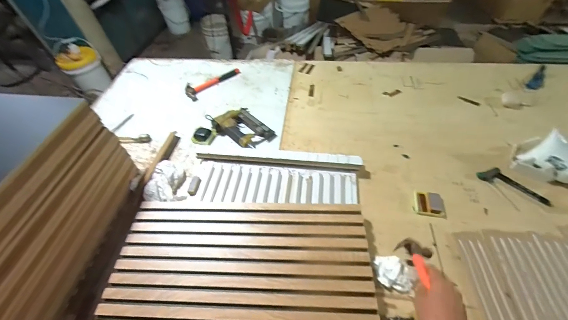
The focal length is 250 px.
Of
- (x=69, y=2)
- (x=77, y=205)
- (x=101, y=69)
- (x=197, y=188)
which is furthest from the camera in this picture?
(x=101, y=69)

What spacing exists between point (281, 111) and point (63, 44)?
205.5 centimetres

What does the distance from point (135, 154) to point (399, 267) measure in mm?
885

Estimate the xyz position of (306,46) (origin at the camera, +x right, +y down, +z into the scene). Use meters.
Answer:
(0.180, -0.906, 2.016)

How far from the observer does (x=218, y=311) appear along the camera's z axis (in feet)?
1.702

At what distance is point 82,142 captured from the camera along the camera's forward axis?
57.9 centimetres

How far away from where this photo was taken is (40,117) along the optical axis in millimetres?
1053

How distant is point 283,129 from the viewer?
89.0 centimetres

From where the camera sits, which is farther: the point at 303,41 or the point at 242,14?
the point at 242,14

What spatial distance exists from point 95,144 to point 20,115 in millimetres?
683

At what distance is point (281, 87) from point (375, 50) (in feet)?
4.040

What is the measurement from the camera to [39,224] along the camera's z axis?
502 mm

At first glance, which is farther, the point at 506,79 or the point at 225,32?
the point at 225,32

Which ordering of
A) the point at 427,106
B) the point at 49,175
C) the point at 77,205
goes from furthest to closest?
the point at 427,106
the point at 77,205
the point at 49,175

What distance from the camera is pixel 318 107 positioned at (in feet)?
3.123

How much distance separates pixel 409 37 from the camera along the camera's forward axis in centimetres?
199.9

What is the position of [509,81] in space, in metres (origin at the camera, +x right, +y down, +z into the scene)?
(0.872, -0.306, 0.990)

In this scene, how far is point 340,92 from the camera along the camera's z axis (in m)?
1.007

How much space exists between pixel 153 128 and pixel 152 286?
0.568 m

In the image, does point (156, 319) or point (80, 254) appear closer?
point (156, 319)

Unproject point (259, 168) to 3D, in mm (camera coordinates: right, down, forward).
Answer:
(-75, 26, 772)

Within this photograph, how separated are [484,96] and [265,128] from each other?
2.723ft

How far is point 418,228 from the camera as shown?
654 millimetres
